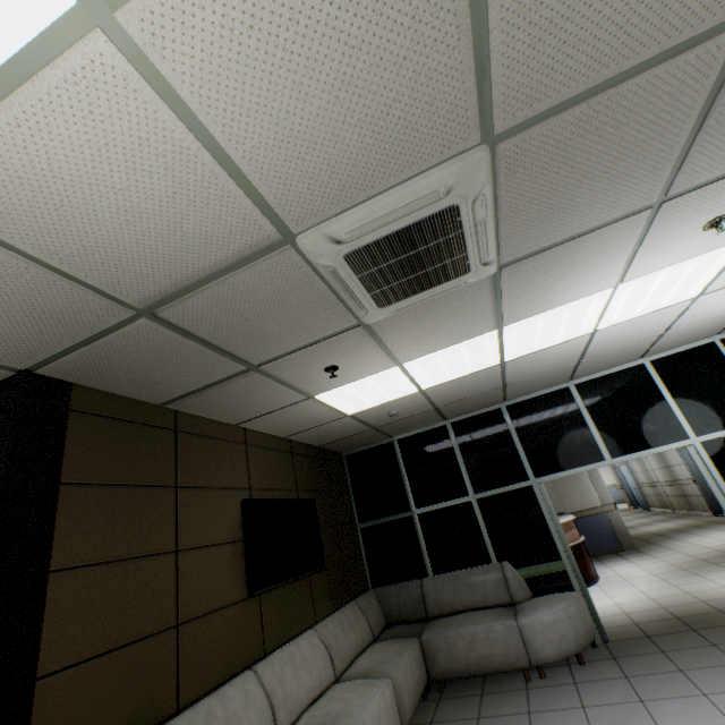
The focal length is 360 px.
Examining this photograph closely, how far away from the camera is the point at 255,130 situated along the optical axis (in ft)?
4.37

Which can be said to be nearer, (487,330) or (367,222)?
(367,222)

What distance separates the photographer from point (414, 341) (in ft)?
10.5

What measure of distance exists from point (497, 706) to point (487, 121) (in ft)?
17.0

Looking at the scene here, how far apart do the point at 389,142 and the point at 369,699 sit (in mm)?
4200

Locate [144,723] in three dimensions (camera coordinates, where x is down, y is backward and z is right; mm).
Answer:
(2257, -2268, -1364)

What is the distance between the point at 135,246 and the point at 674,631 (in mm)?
6775

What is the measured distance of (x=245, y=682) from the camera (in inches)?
113

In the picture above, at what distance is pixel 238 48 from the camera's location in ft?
3.64

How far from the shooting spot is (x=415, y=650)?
4.32 metres

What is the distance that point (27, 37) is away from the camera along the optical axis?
0.99m

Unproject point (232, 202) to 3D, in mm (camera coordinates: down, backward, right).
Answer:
(-696, -1573, -563)

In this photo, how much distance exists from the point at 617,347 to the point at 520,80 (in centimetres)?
433

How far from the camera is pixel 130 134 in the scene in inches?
49.3

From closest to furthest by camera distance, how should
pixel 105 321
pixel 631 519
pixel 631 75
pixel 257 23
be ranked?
pixel 257 23, pixel 631 75, pixel 105 321, pixel 631 519

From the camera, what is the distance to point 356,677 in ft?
12.1

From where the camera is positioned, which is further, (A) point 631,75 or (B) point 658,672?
(B) point 658,672

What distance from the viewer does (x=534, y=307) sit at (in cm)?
312

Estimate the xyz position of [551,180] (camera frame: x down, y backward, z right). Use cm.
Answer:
(-94, -187, 97)

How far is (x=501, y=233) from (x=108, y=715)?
3.64 m

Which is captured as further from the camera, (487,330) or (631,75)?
(487,330)

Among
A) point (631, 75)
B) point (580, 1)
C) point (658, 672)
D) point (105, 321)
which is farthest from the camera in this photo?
point (658, 672)

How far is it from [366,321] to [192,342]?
3.96ft
